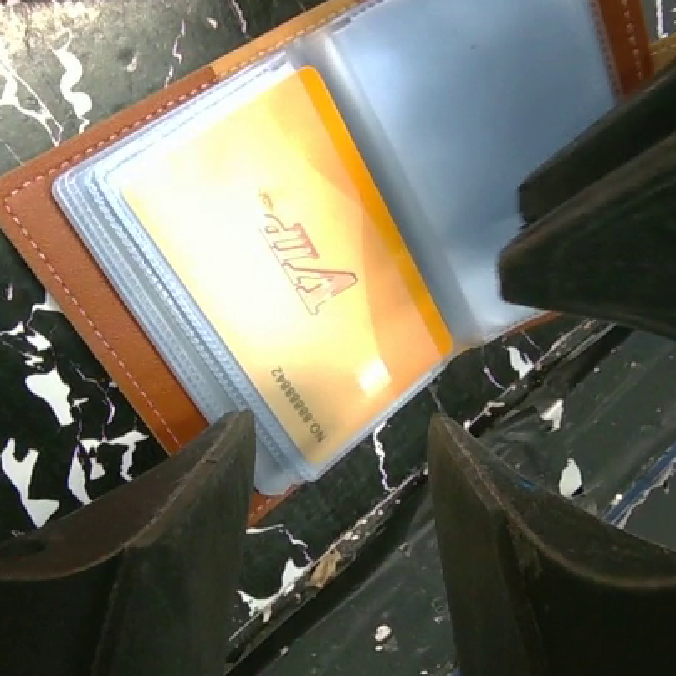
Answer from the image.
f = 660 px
Operator: Give the true size of the gold credit card at 265,211 along its longest axis.
1: 17.5 centimetres 2: 8.5 centimetres 3: 4.1 centimetres 4: 36.0 centimetres
Robot: 2
Operator: Before I do anything, I need to know how wide the gold credit card at 265,211 is.
1: 20.2 centimetres 2: 5.4 centimetres 3: 2.8 centimetres 4: 10.4 centimetres
Robot: 2
Operator: Tell me the distance from the camera to the gold credit card at 265,211.
1: 26.8 centimetres 2: 8.7 centimetres 3: 15.3 centimetres 4: 47.0 centimetres
Robot: 3
Operator: Please compute the straight-line distance between the card holder at 447,149 and the gold credit card at 265,211.
1: 5.0 centimetres 2: 34.0 centimetres 3: 9.5 centimetres 4: 18.0 centimetres
Robot: 1
